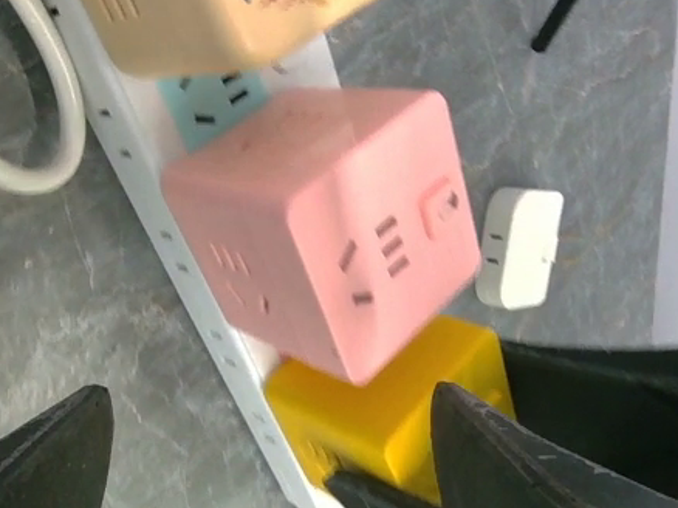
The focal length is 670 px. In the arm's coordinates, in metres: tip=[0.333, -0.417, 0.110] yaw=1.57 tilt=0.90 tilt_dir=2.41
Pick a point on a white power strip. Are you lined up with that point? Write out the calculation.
White power strip: pixel (132, 120)
Spot straight below the gripper: (82, 316)
Gap right in the picture ~ 0.007 m
Gap up in the picture ~ 0.061 m
Picture right, in the arm's axes = (cos(yaw), sin(yaw)) = (cos(1.57), sin(1.57)) = (0.001, 1.000)
Picture up, in the arm's axes = (-sin(yaw), cos(yaw)) = (-1.000, 0.001)
Move = gap right * picture right + gap up * picture up = 0.007 * (0.001, 1.000) + 0.061 * (-1.000, 0.001) = (-0.061, 0.007) m
Goal = tip + move = (0.333, -0.417) + (-0.061, 0.007) = (0.272, -0.410) m
Distance to move = sqrt((-0.061)**2 + 0.007**2) = 0.061 m
Lined up (within 0.02 m)? 0.061 >= 0.02, so no
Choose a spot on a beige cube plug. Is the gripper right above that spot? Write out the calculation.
Beige cube plug: pixel (205, 8)
Spot straight below the gripper: (82, 316)
Gap right in the picture ~ -0.007 m (as if seen from straight overhead; perspective puts the point's pixel right of the landing spot)
Gap up in the picture ~ 0.081 m
Picture right, in the arm's axes = (cos(yaw), sin(yaw)) = (cos(1.57), sin(1.57)) = (0.001, 1.000)
Picture up, in the arm's axes = (-sin(yaw), cos(yaw)) = (-1.000, 0.001)
Move = gap right * picture right + gap up * picture up = -0.007 * (0.001, 1.000) + 0.081 * (-1.000, 0.001) = (-0.081, -0.007) m
Goal = tip + move = (0.333, -0.417) + (-0.081, -0.007) = (0.252, -0.424) m
Distance to move = sqrt((-0.081)**2 + (-0.007)**2) = 0.081 m
Lined up (within 0.02 m)? 0.081 >= 0.02, so no
